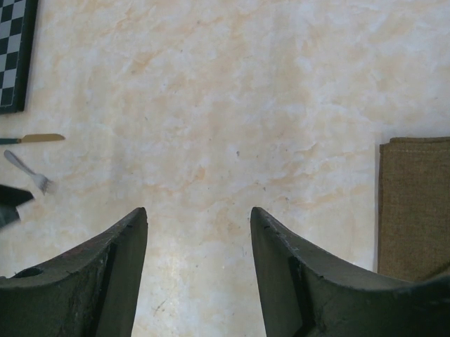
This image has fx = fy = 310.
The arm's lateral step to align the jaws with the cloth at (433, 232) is 22 cm to the right.
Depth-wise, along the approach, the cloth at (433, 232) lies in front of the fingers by 6 cm.
